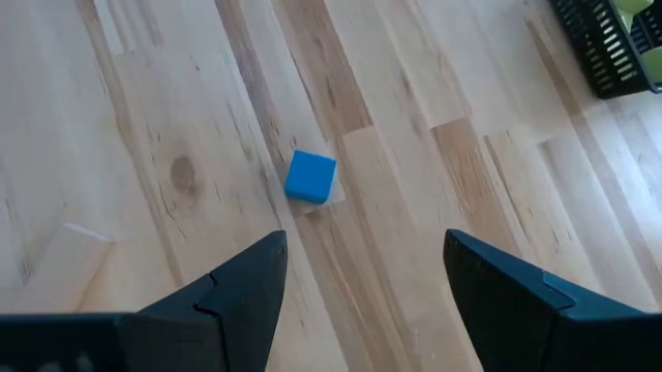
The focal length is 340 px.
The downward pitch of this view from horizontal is 78 deg.
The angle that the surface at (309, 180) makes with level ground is 1 deg.
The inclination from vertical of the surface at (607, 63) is 11 deg.
